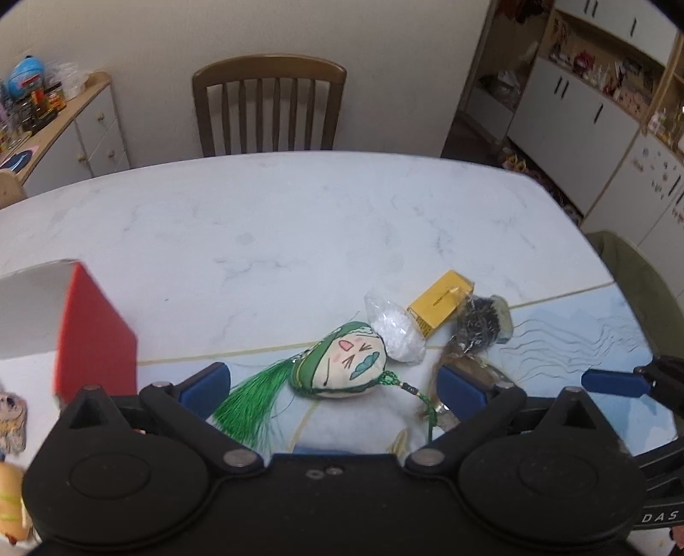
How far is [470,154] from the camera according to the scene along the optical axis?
2.114 metres

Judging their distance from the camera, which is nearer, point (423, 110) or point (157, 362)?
point (157, 362)

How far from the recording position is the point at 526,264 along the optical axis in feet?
1.194

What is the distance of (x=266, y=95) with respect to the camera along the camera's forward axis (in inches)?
32.52

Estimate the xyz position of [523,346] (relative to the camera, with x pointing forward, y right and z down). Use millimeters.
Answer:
(290, 198, 57)

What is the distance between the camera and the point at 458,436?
67 millimetres

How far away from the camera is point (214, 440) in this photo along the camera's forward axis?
2.52 inches

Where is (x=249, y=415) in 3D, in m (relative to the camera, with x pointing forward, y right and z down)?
(0.220, -0.065, 0.092)

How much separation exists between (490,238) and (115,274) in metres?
0.452

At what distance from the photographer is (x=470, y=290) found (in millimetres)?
284

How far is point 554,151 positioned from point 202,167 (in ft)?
7.524

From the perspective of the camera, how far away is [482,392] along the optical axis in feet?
0.326

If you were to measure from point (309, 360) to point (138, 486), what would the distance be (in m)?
0.184

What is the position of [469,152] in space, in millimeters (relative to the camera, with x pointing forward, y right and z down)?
(2132, 1029, -1075)

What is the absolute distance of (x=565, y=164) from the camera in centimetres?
161.7

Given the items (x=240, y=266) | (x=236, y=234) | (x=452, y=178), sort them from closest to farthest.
(x=240, y=266)
(x=236, y=234)
(x=452, y=178)

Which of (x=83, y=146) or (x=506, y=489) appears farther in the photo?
(x=83, y=146)

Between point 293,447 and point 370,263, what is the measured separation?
0.195m

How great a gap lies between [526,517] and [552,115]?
2495mm

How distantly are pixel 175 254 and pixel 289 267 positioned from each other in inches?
4.85

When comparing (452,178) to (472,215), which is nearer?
(472,215)

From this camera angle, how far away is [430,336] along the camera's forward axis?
271 millimetres

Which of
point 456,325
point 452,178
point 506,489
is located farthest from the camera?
point 452,178
